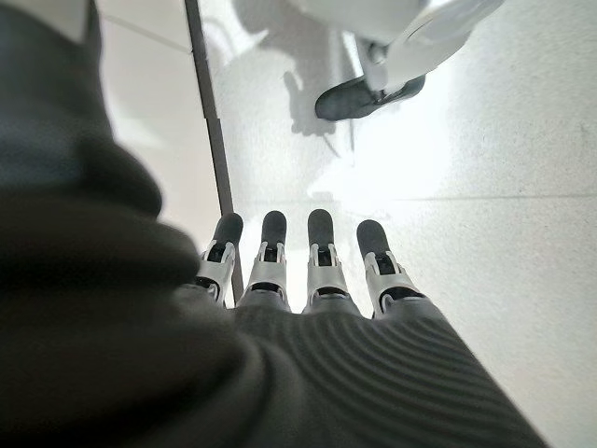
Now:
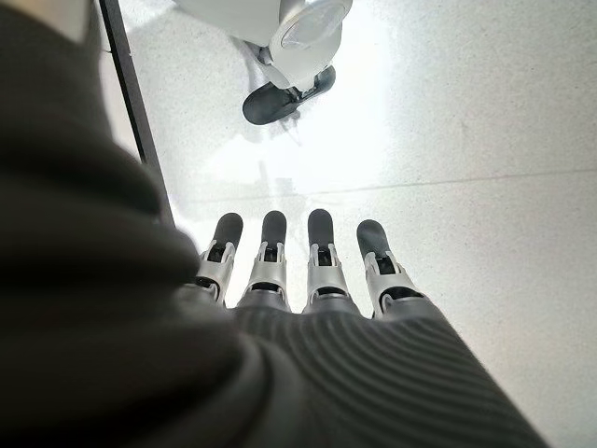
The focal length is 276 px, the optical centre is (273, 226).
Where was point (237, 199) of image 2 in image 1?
[301, 201]
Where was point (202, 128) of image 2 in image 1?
[272, 129]
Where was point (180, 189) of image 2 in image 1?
[244, 192]
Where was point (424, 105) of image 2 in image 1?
[533, 105]
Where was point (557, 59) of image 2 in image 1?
out of view
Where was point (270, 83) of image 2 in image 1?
[352, 83]
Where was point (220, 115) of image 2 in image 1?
[292, 116]
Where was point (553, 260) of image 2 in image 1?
out of view
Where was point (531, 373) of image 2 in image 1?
out of view
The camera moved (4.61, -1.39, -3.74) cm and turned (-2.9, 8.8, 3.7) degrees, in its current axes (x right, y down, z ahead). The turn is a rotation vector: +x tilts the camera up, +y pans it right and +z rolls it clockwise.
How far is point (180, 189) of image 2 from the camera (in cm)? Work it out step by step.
Match in image 1: (244, 192)
Lens distortion: small
With the camera's turn undone = (244, 192) rotated by (2.9, -8.8, -3.7) degrees = (197, 180)
Shift in x = 197 - 180 = 17 px
Pixels from centre = 197 - 273 = -76 px
Depth = (focal length * move right - pixels from centre * move ahead) / shift = (276 * 4.61 - (-76) * (-3.74)) / 17 = (1272.36 - 284.24) / 17 = 988.12 / 17 = 58.1 cm
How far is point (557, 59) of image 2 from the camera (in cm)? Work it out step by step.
Match in image 1: out of view, so can't triangulate
Depth: about 44.1 cm
